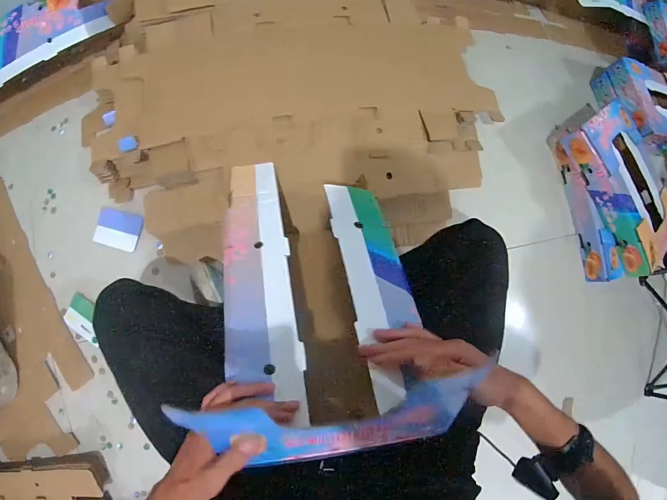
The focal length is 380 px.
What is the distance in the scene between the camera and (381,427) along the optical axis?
345 millimetres

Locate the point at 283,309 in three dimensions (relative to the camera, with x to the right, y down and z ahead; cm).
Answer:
(-6.4, 7.7, 48.4)

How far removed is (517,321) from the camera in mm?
879

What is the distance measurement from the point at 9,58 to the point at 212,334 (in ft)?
2.785

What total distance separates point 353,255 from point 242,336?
183 mm

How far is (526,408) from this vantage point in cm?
35.2

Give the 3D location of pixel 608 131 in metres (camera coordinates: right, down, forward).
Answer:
(0.694, -0.317, 0.733)

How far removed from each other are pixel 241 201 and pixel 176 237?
8.30 inches

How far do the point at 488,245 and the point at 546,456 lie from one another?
351 mm

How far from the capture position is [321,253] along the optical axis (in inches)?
26.41

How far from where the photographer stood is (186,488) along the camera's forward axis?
11.63 inches

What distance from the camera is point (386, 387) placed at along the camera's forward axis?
37.2cm

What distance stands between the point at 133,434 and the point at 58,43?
0.941 m

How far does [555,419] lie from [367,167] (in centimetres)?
55.3

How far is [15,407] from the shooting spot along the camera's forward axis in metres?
0.633

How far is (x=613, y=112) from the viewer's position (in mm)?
754

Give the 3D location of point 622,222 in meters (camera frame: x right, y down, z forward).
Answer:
(0.725, -0.093, 0.743)

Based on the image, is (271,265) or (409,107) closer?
(271,265)

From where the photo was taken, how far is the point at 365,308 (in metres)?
0.460

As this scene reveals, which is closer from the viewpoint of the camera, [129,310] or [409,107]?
[129,310]
